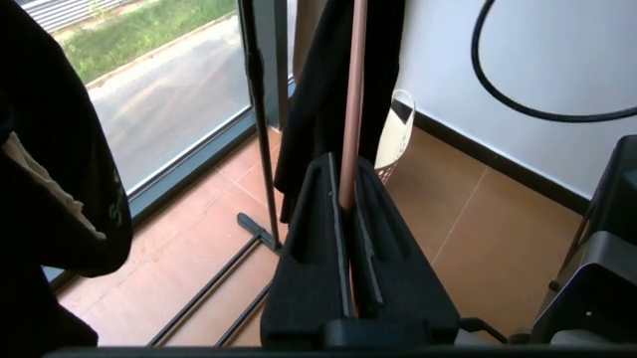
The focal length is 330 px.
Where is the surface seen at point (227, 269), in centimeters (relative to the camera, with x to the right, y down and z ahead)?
(-31.0, 32.6, 115.6)

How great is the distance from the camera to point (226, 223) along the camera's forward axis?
127.1cm

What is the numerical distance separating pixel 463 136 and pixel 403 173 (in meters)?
0.314

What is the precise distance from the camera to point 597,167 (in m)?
1.167

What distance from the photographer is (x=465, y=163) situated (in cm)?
146.2

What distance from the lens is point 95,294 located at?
109.8 centimetres

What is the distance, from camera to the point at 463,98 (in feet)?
4.357

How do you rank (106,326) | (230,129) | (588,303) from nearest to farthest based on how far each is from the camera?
1. (588,303)
2. (106,326)
3. (230,129)

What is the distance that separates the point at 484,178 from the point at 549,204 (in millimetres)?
277

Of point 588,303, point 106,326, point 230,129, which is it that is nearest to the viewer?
point 588,303

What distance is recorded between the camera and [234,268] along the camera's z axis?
1.170 meters

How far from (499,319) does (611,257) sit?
880 mm

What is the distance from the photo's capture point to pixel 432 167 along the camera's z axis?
144.7 cm

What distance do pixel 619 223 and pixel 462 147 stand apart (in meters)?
1.152

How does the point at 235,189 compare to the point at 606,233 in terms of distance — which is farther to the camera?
the point at 235,189

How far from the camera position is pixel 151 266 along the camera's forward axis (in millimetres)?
1159

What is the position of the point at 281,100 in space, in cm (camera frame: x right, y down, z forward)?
(-14.6, -34.9, 143.9)

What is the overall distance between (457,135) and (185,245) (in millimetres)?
1231

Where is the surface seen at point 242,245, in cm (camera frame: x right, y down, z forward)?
(-27.0, 24.9, 121.9)

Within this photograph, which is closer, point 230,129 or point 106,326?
point 106,326

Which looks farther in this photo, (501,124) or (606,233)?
(501,124)

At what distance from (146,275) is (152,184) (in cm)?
36.6

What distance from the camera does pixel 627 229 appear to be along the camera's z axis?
37.5cm
